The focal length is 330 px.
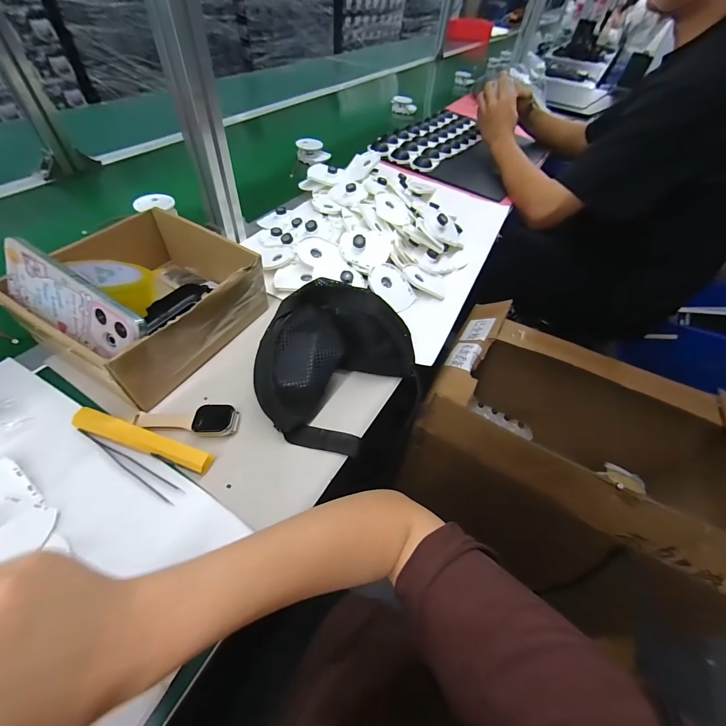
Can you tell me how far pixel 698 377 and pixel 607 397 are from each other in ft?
2.79

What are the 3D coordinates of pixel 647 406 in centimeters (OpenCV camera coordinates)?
(64.2, 9.9, 75.2)

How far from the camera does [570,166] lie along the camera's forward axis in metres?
0.77

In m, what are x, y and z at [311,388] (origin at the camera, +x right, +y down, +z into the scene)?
(-0.054, 0.027, 0.343)

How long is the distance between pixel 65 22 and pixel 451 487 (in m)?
2.92

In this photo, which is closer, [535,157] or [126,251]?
[126,251]

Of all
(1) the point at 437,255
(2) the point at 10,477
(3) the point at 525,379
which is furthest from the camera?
(3) the point at 525,379

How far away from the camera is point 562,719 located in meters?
0.14

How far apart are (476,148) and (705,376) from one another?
1259 mm

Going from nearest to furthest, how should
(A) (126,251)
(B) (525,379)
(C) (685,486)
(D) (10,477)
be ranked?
(D) (10,477) < (A) (126,251) < (C) (685,486) < (B) (525,379)

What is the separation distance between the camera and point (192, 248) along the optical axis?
0.46 meters

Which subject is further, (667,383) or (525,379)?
(525,379)

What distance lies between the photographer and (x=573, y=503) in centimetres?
51.2

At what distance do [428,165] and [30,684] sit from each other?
947 millimetres

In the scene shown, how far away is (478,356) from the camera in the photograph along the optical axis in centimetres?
70.5

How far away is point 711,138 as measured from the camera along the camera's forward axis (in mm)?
593

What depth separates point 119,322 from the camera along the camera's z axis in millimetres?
298

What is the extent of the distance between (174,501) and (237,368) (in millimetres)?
154

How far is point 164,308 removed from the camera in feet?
1.33

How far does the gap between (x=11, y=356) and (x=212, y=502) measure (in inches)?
12.47

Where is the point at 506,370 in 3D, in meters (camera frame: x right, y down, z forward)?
(0.454, 0.023, 1.050)

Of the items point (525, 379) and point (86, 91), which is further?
point (86, 91)

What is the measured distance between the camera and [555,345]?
0.77 meters
